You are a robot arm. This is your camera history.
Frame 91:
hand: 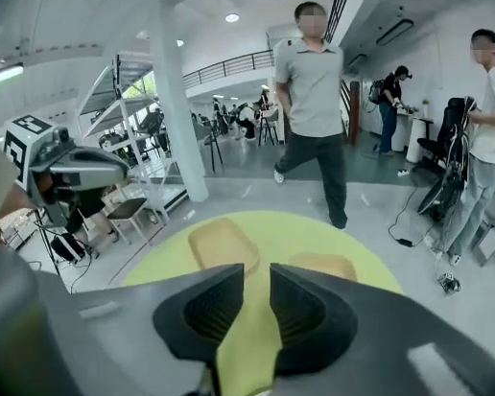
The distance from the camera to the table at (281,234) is 36cm.
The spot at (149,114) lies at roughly 139cm from the camera.
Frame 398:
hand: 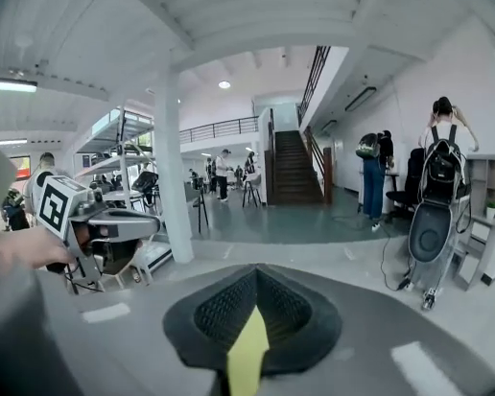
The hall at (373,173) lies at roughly 177cm from the camera.
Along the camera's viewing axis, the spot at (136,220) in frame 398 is 19cm out.
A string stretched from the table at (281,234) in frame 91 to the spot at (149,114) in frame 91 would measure 195cm.
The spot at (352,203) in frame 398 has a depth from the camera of 283cm.
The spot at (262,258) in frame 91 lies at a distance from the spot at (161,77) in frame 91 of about 192cm.
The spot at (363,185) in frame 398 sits 259cm from the camera.
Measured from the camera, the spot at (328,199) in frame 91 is 101cm away.
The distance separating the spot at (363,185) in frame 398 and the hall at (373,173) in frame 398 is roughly 100cm.
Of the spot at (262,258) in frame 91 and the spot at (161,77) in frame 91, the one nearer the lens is the spot at (262,258) in frame 91.
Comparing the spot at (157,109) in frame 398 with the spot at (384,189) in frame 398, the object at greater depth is the spot at (384,189) in frame 398.
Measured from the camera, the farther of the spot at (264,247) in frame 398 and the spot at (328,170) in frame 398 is the spot at (328,170) in frame 398.
